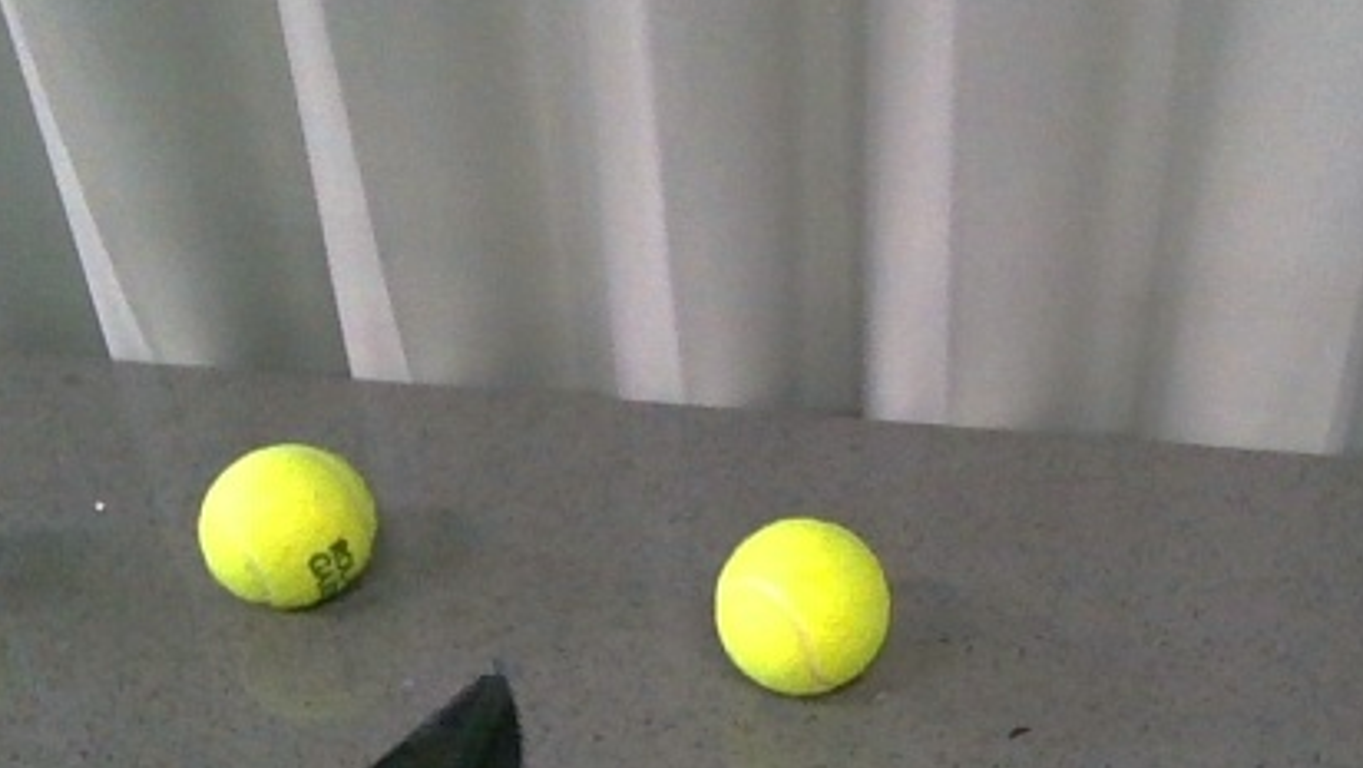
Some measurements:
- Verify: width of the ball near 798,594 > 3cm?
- Yes.
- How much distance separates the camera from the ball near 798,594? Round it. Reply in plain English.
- Depth: 50cm.
